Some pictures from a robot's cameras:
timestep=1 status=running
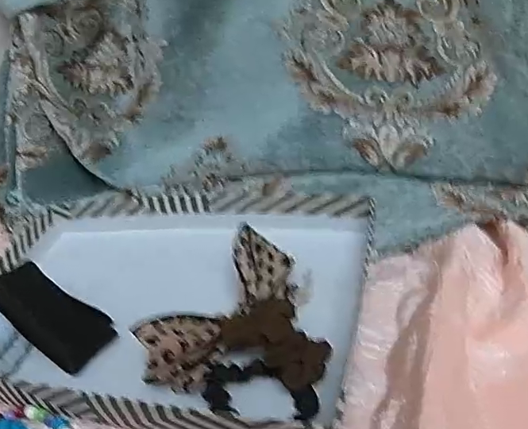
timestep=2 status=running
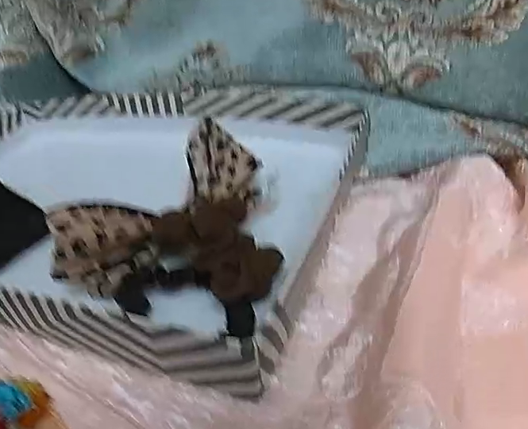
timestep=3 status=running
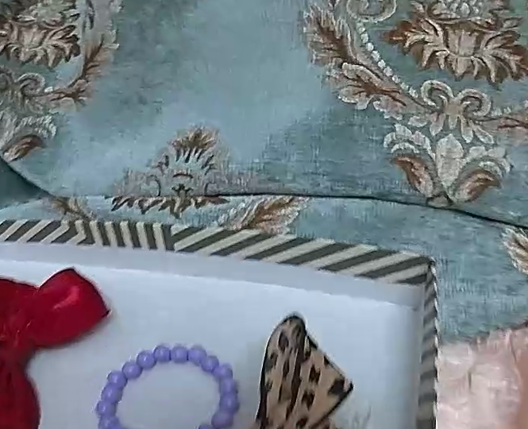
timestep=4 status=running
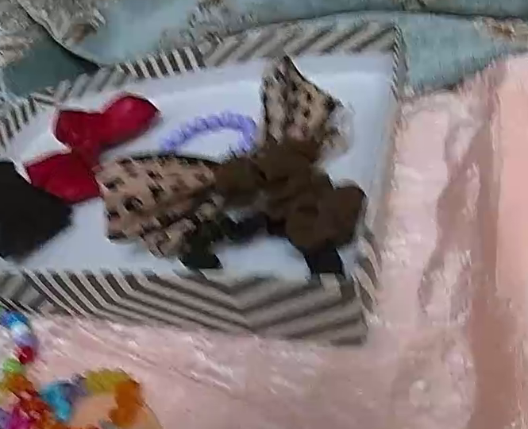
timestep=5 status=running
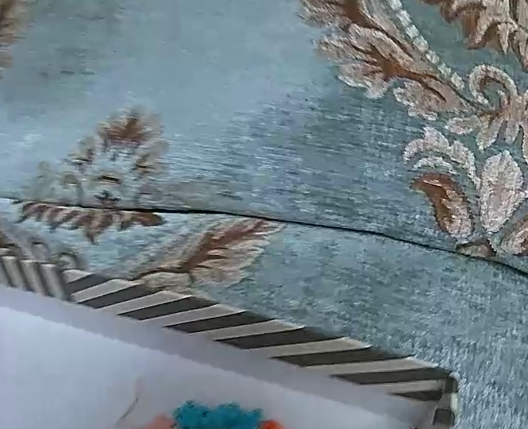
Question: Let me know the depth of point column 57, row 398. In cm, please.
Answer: approx. 16.7 centimetres

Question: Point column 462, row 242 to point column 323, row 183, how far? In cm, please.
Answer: approx. 6.2 centimetres

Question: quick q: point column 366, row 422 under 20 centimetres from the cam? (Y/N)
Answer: Y

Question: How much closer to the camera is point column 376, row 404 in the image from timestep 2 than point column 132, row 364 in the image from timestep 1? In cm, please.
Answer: 16.4 centimetres

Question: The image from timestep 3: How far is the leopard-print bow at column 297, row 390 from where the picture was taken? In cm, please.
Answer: approx. 18.7 centimetres

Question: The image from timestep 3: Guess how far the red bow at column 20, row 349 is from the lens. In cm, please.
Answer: approx. 23.0 centimetres

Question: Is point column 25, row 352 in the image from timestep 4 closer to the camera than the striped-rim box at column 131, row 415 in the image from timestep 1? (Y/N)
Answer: Y

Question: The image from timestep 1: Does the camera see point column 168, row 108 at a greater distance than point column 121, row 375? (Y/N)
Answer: Y

